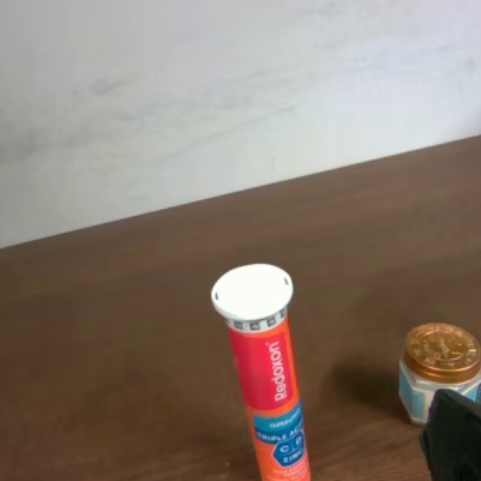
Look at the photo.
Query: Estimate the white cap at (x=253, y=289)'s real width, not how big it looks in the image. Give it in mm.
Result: roughly 32 mm
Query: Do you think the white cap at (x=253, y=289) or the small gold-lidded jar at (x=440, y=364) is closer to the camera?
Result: the white cap
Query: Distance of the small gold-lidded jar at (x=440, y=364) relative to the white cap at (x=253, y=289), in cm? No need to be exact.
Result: roughly 13 cm
